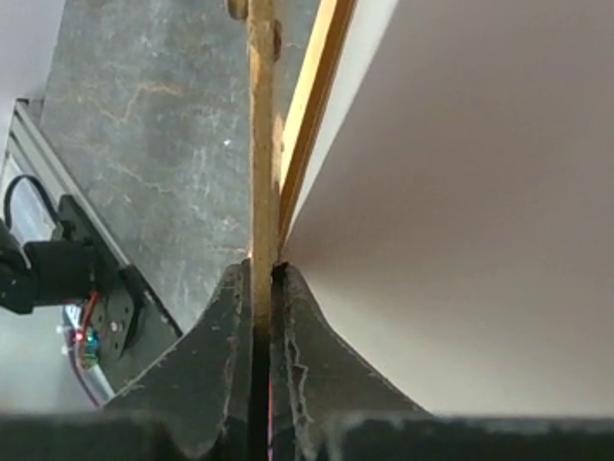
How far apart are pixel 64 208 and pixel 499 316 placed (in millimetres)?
541

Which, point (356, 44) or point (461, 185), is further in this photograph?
point (356, 44)

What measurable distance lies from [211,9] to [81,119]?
259 millimetres

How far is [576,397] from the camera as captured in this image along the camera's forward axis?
0.335 m

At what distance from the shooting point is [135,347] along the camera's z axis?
0.661 meters

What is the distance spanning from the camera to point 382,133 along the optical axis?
0.419m

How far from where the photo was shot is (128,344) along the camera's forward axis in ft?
2.199

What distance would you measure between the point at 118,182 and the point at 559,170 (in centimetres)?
46.4

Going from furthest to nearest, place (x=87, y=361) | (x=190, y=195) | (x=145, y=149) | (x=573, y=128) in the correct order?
(x=87, y=361) > (x=145, y=149) > (x=190, y=195) > (x=573, y=128)

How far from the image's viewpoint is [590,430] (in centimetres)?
3.4

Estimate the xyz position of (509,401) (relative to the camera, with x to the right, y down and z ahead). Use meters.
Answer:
(0.095, 0.080, 0.359)

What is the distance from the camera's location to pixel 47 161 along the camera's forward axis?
83.6cm

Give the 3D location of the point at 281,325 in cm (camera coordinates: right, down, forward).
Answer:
(-0.4, 1.4, 10.9)

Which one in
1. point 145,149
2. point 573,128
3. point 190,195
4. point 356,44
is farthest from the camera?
point 145,149

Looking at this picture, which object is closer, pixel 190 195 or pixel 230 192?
pixel 230 192

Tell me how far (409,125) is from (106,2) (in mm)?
431

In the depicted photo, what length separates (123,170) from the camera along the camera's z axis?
2.257ft

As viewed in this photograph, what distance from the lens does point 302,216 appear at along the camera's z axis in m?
0.466

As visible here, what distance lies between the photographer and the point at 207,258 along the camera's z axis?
0.576m

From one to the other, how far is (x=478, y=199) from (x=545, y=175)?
38mm

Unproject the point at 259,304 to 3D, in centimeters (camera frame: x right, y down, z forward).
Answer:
(-0.8, 1.1, 11.7)

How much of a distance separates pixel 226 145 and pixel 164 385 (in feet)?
1.564
